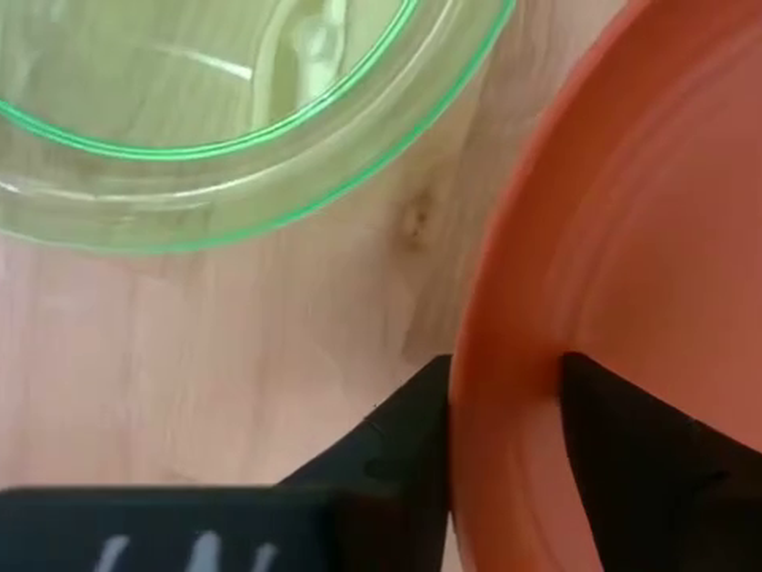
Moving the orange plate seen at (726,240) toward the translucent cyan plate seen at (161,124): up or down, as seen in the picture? up
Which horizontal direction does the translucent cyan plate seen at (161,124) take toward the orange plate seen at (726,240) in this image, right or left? right
